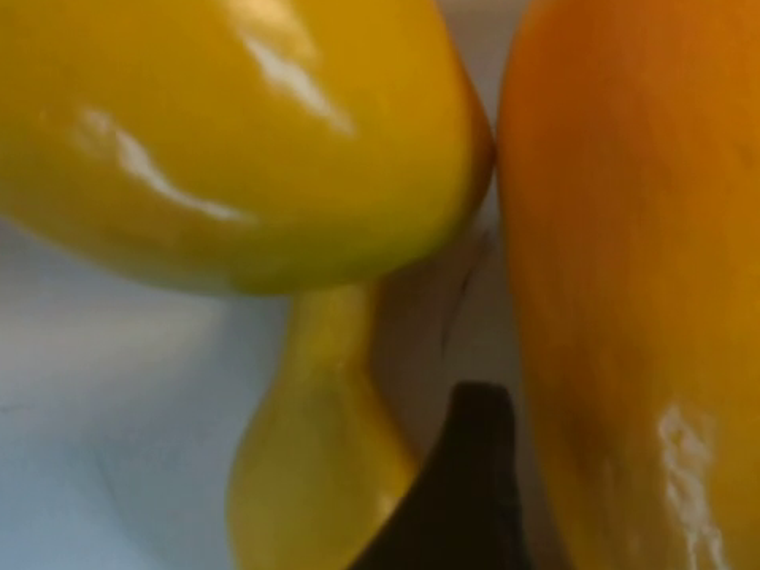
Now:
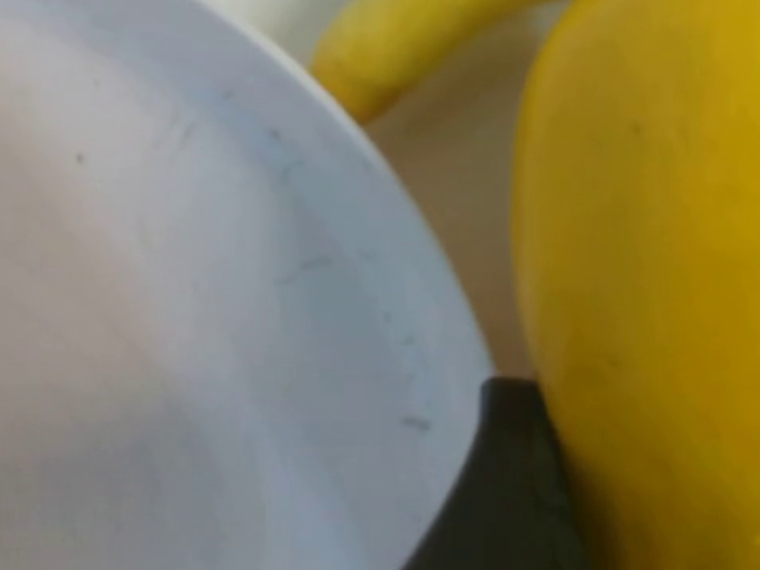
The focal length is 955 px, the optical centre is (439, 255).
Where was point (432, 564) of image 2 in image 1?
on the gripper
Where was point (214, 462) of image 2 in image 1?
out of view
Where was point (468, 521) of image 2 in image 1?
on the gripper
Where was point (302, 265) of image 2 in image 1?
out of view
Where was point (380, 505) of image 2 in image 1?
out of view
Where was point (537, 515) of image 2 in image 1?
on the gripper
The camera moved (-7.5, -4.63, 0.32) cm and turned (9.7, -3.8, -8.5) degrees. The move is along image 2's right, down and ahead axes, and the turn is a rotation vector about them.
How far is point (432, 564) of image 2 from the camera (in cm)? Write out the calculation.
Same point in image 1: it moves with the camera, so can't triangulate
Depth ≈ 7.0 cm
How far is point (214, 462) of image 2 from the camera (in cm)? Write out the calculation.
Same point in image 1: out of view, so can't triangulate
Depth ≈ 14.2 cm
